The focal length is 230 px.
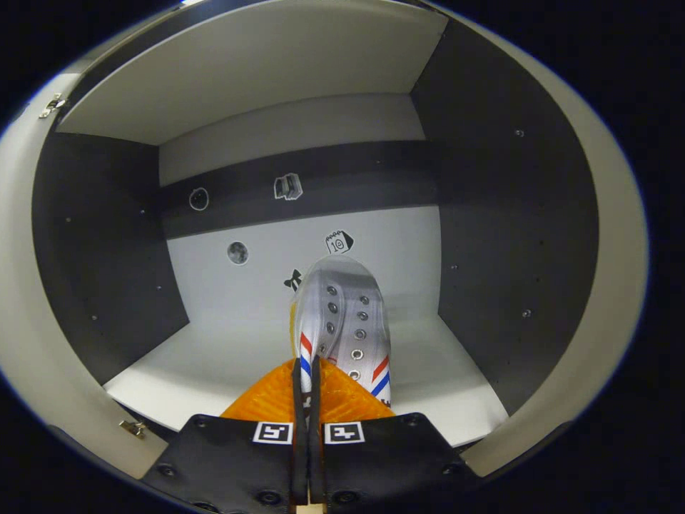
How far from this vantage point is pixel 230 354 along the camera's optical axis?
293 millimetres

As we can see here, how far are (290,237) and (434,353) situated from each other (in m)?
0.281

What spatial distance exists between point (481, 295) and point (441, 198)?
17.0 cm

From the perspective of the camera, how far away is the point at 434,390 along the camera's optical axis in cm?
19.0

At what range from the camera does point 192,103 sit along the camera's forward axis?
0.694ft

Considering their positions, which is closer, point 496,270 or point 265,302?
point 496,270

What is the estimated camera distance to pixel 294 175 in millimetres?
318

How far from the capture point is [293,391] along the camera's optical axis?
0.295 ft

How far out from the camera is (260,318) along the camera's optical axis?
1.214 ft

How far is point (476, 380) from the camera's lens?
189 mm

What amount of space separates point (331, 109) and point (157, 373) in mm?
533

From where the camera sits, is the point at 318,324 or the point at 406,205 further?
the point at 406,205

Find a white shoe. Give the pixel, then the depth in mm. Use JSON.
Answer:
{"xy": [344, 321], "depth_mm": 149}

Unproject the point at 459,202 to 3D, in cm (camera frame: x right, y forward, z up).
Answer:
(14.9, 25.3, 7.7)

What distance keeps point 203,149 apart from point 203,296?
0.311 meters

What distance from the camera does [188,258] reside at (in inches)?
13.72

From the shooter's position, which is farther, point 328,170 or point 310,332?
point 328,170

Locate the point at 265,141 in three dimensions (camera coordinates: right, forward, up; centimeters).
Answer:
(-11.4, 30.7, 21.0)
